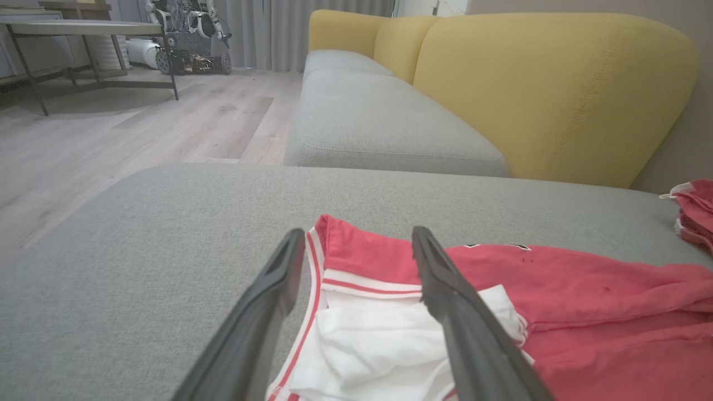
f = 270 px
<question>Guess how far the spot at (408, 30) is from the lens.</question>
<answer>162.1 centimeters</answer>
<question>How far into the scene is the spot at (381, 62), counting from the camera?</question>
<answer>218.4 centimeters</answer>
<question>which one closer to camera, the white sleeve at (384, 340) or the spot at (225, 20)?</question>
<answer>the white sleeve at (384, 340)</answer>
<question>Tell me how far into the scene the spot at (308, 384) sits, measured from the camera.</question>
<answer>15.9 centimeters</answer>
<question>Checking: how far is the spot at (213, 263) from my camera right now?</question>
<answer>24.2 centimeters</answer>
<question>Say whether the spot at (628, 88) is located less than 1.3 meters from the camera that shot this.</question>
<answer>yes</answer>
